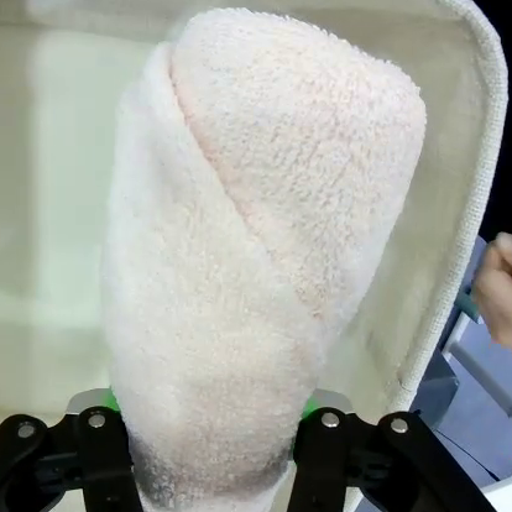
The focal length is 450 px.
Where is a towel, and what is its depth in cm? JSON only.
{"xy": [270, 140], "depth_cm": 7.4}
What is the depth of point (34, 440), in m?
0.09
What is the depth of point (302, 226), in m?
0.08
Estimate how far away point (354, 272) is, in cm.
8.9
